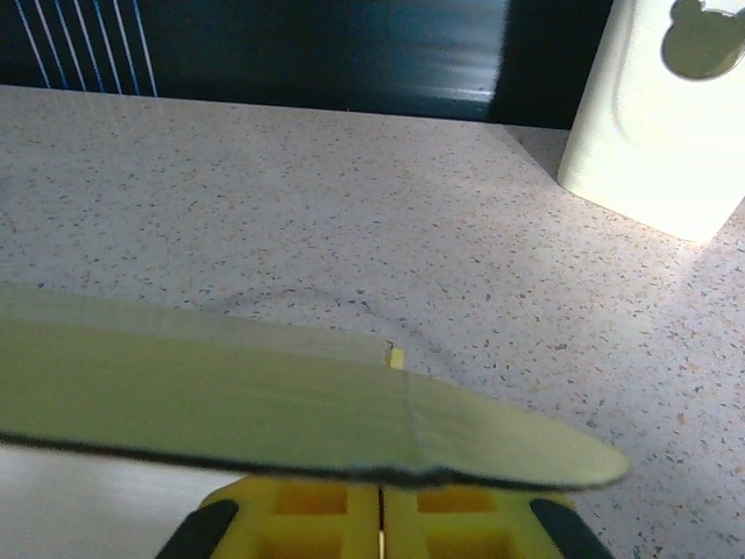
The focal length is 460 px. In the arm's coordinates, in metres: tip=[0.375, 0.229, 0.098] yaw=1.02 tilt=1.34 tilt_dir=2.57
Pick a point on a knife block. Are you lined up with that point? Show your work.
Knife block: pixel (669, 129)
Spot straight below the gripper: below the picture
Gap right in the picture ≈ 0.186 m
Gap up in the picture ≈ 0.232 m
Picture right, in the arm's axes = (cos(yaw), sin(yaw)) = (cos(1.02), sin(1.02)) = (0.523, 0.852)
Picture up, in the arm's axes = (-sin(yaw), cos(yaw)) = (-0.852, 0.523)
Move = gap right · picture right + gap up · picture up = 0.186 · (0.523, 0.852) + 0.232 · (-0.852, 0.523) = (-0.100, 0.280) m
Goal = tip + move = (0.375, 0.229) + (-0.100, 0.280) = (0.275, 0.509) m
Distance to move = √((-0.100)² + 0.280²) = 0.297 m
Lined up (within 0.02 m)? 0.297 ≥ 0.02, so no
